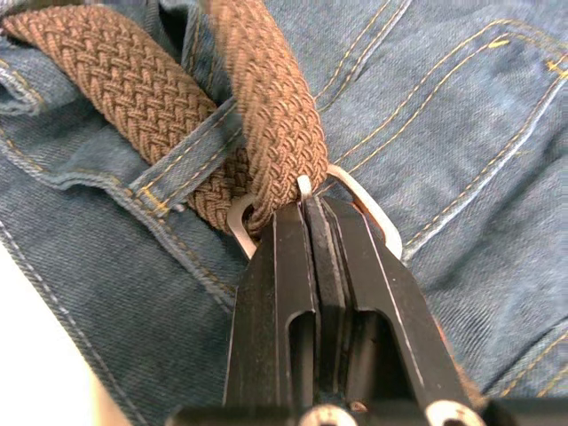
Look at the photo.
Estimate how far pixel <551, 214> lies from pixel <89, 295> in the physical scene. (in meters) Reply in plain English.
They're about 0.15 meters apart.
Depth to pixel <133, 89>, please. (in meters) Reply in plain English.
It's roughly 0.10 meters from the lens.
How far does the camera sit from pixel <463, 348>? (in meters) Reply in plain English.
Its depth is about 0.10 meters.
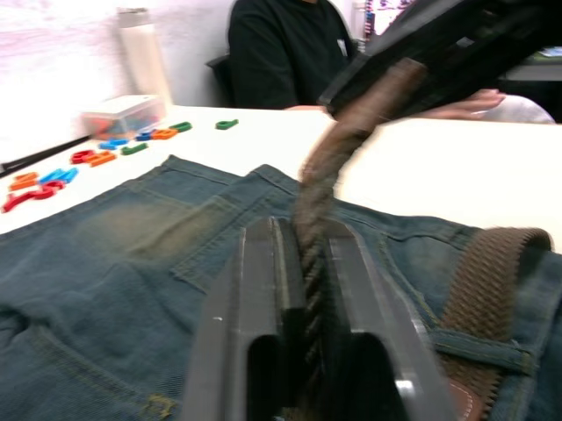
Estimate how far the woven strap @ <309, 263> lies from pixel <457, 224> in the physical scene. (in meters) Reply in plain English.
They're about 0.25 meters apart.
Depth to the woven strap @ <309, 263>, please. (in meters) Reply in plain English.
It's roughly 0.07 meters from the lens.
How far does the camera sit from pixel <270, 177>? (in meters) Reply in plain English.
Its depth is about 0.40 meters.
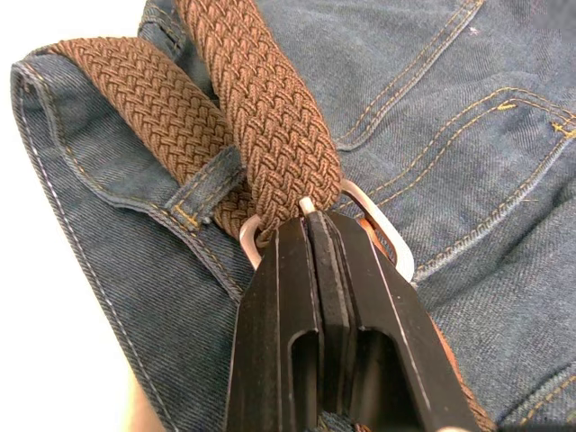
Estimate how far the silver buckle @ <382, 229> lies from the braided belt @ <271, 108> in the physical scene. (in meters) Reply in plain English.
They're about 0.05 meters apart.
Depth to pixel <65, 110>, please. (in meters) Reply in plain English.
It's roughly 0.13 meters from the lens.
How far does the camera sit from the silver buckle @ <382, 229>? (in meters) Reply in plain English.
Its depth is about 0.10 meters.
